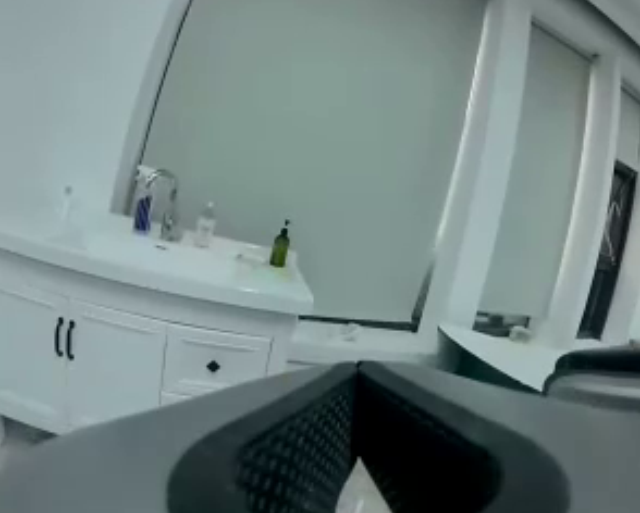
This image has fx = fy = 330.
Quick one: depth of pixel (153, 7)? Tell me briefly.

Depth: 1.07 meters.

Quick one: depth of pixel (549, 153)? Tell me briefly.

Depth: 1.76 meters.

Quick one: depth of pixel (227, 72)? Tell me briefly.

Depth: 1.34 meters.

Quick one: depth of pixel (286, 9)? Tell me briefly.

Depth: 1.32 meters.

Quick one: depth of pixel (83, 364)? Tell me briefly.

Depth: 0.86 meters.

Quick one: depth of pixel (203, 148)? Tell me briefly.

Depth: 1.40 meters.

How far into the scene is pixel (314, 185), counting from the camera? Tell me briefly.

About 1.53 meters from the camera.

